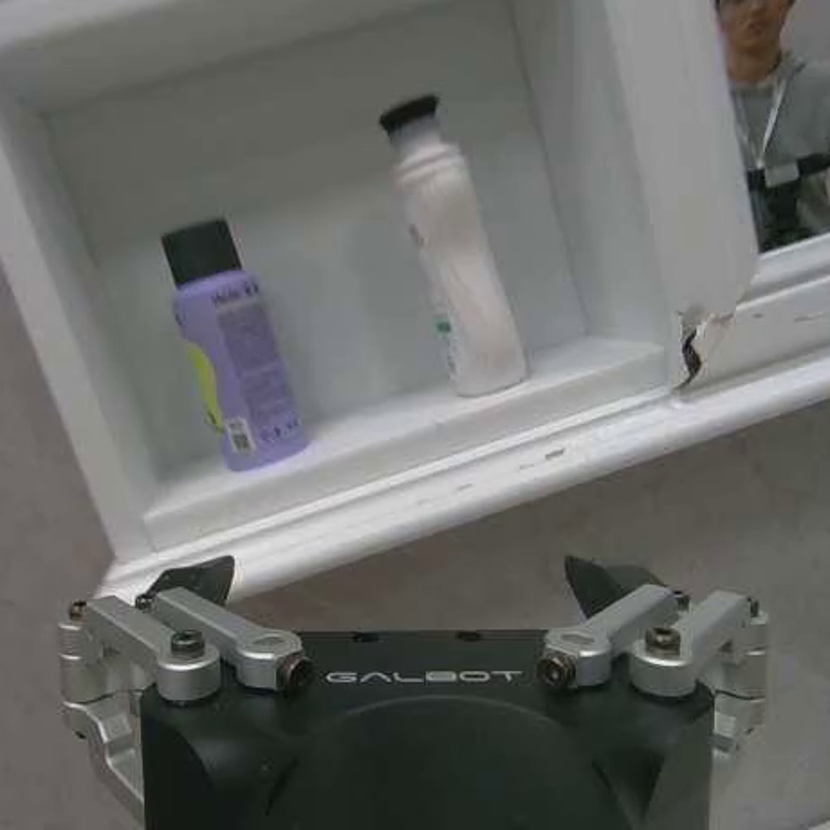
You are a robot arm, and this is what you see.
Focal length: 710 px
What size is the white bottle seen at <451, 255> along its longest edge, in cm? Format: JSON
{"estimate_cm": 14.6}
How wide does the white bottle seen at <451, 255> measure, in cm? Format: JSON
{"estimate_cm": 3.4}
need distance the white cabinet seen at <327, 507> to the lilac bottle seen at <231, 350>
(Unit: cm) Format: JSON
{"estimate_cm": 8.6}
